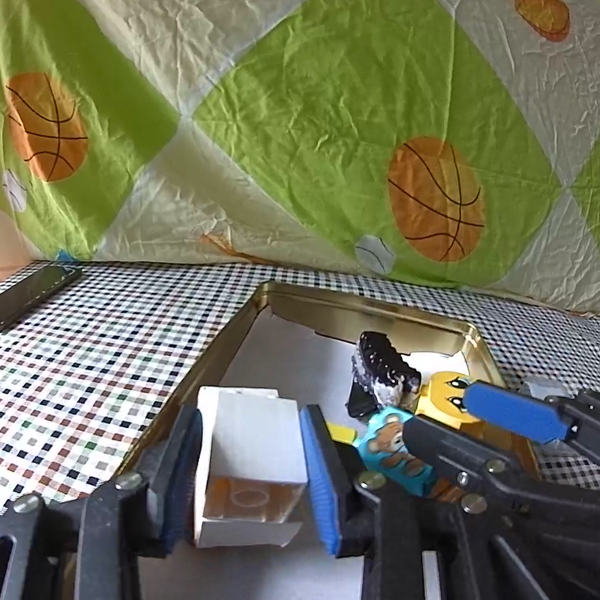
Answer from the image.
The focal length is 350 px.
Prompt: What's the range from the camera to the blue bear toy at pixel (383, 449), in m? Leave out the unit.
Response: 0.153

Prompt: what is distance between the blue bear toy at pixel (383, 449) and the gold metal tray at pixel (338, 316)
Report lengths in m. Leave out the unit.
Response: 0.160

